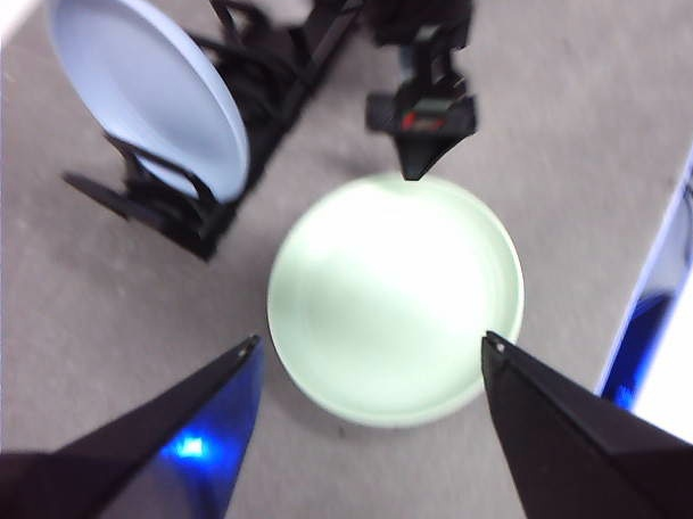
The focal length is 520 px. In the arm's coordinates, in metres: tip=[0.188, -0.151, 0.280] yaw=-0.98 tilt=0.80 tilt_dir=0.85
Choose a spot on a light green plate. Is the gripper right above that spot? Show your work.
Light green plate: at (393, 297)
Spot straight below the gripper: (470, 428)
Gap right in the picture ≈ -0.053 m
Gap up in the picture ≈ 0.102 m
Picture right, in the arm's axes = (cos(yaw), sin(yaw)) = (cos(-0.98), sin(-0.98)) = (0.557, -0.830)
Picture up, in the arm's axes = (-sin(yaw), cos(yaw)) = (0.830, 0.557)
Move = gap right · picture right + gap up · picture up = -0.053 · (0.557, -0.830) + 0.102 · (0.830, 0.557) = (0.055, 0.101) m
Goal = tip + move = (0.188, -0.151) + (0.055, 0.101) = (0.243, -0.050) m
Distance to move = √(0.055² + 0.101²) = 0.115 m
Lined up (within 0.02 m)? 0.115 ≥ 0.02, so no
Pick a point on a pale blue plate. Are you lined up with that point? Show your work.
Pale blue plate: at (149, 75)
Spot straight below the gripper: (470, 428)
Gap right in the picture ≈ -0.233 m
Gap up in the picture ≈ 0.278 m
Picture right, in the arm's axes = (cos(yaw), sin(yaw)) = (cos(-0.98), sin(-0.98)) = (0.557, -0.830)
Picture up, in the arm's axes = (-sin(yaw), cos(yaw)) = (0.830, 0.557)
Move = gap right · picture right + gap up · picture up = -0.233 · (0.557, -0.830) + 0.278 · (0.830, 0.557) = (0.101, 0.348) m
Goal = tip + move = (0.188, -0.151) + (0.101, 0.348) = (0.289, 0.197) m
Distance to move = √(0.101² + 0.348²) = 0.362 m
Lined up (within 0.02 m)? 0.362 ≥ 0.02, so no
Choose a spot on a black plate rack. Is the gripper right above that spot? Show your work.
Black plate rack: at (172, 206)
Spot straight below the gripper: (470, 428)
Gap right in the picture ≈ -0.255 m
Gap up in the picture ≈ 0.200 m
Picture right, in the arm's axes = (cos(yaw), sin(yaw)) = (cos(-0.98), sin(-0.98)) = (0.557, -0.830)
Picture up, in the arm's axes = (-sin(yaw), cos(yaw)) = (0.830, 0.557)
Move = gap right · picture right + gap up · picture up = -0.255 · (0.557, -0.830) + 0.200 · (0.830, 0.557) = (0.024, 0.323) m
Goal = tip + move = (0.188, -0.151) + (0.024, 0.323) = (0.212, 0.172) m
Distance to move = √(0.024² + 0.323²) = 0.324 m
Lined up (within 0.02 m)? 0.324 ≥ 0.02, so no
